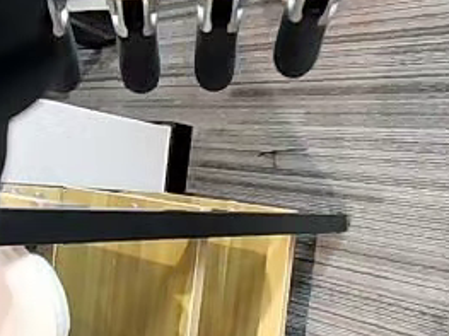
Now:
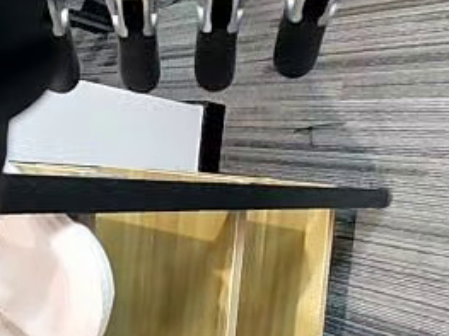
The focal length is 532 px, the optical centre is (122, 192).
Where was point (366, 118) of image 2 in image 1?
[327, 145]
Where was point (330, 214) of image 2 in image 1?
[291, 238]
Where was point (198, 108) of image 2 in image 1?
[166, 128]
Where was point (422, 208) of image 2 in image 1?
[378, 234]
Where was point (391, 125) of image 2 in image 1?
[351, 152]
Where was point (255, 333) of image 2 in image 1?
out of view
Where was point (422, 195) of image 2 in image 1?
[378, 221]
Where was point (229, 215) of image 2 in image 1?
[191, 242]
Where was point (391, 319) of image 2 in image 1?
out of view
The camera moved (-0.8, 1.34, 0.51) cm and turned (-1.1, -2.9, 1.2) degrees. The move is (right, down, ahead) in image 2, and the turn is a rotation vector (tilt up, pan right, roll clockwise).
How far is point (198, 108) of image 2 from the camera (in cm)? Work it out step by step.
Match in image 1: (166, 128)
Lens distortion: small
With the camera's turn undone = (166, 128) rotated by (1.1, 2.9, -1.2) degrees = (192, 116)
Disparity in y = 116 − 108 = 8 px, too small to triangulate
Depth by eye ≈ 80.6 cm
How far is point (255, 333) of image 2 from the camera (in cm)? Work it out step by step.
Match in image 1: out of view, so can't triangulate
Depth by eye ≈ 64.0 cm
